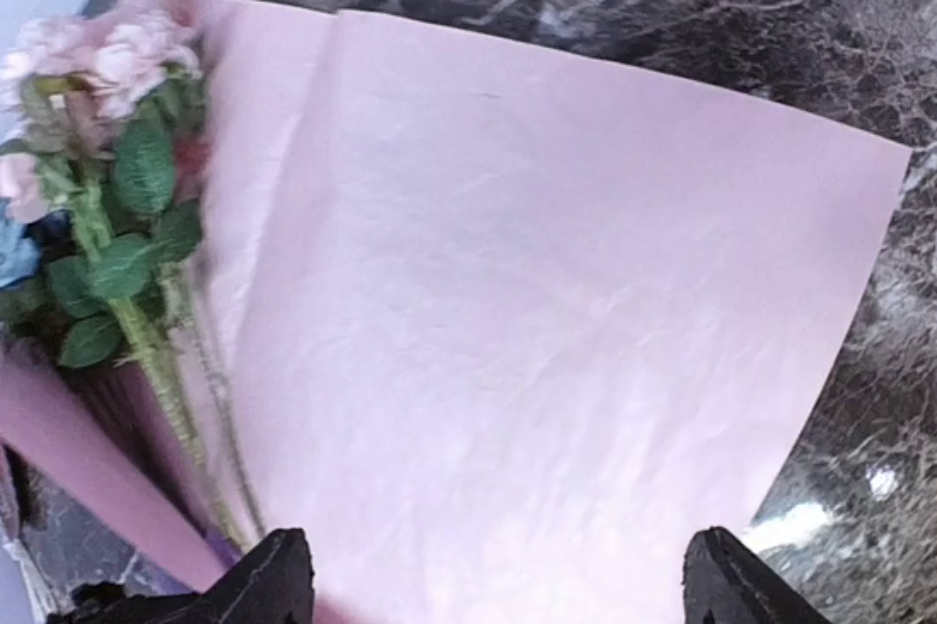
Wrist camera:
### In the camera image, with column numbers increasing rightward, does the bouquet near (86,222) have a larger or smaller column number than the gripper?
smaller

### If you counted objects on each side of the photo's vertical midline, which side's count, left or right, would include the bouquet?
left

